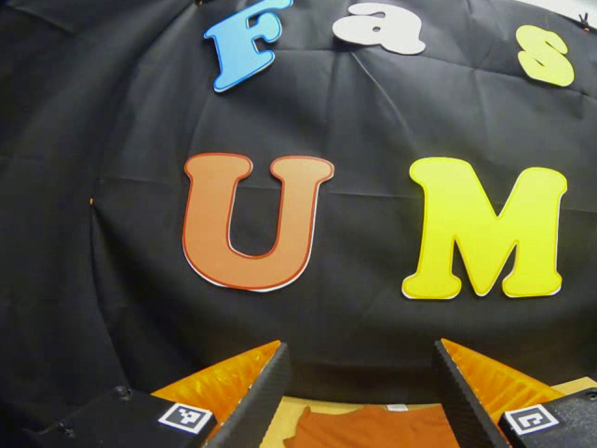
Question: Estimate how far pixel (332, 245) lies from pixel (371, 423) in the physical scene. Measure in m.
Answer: Roughly 0.431 m in a straight line.

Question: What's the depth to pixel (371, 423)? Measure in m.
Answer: Depth: 0.472 m.

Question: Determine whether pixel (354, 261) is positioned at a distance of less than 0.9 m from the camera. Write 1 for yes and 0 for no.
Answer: 1

